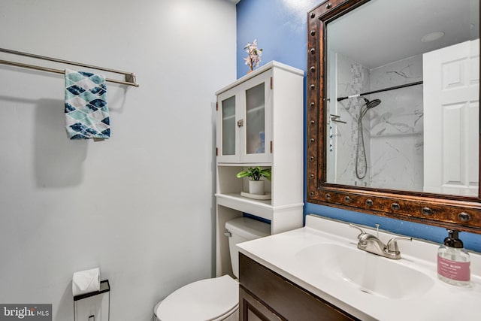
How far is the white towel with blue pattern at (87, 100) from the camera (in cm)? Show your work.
Edges: (85, 72), (85, 139)
True size ≈ 35.3 cm
Size in the image = 139 − 72 = 67 px
Focal length ≈ 230 px
Depth = focal length × true size / size in the image = 230 × 35.3 / 67 = 121.2 cm
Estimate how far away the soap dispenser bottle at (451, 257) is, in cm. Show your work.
Edges: (454, 229), (454, 284)
True size ≈ 16.6 cm
Size in the image = 284 − 229 = 55 px
Depth = focal length × true size / size in the image = 230 × 16.6 / 55 = 69.4 cm
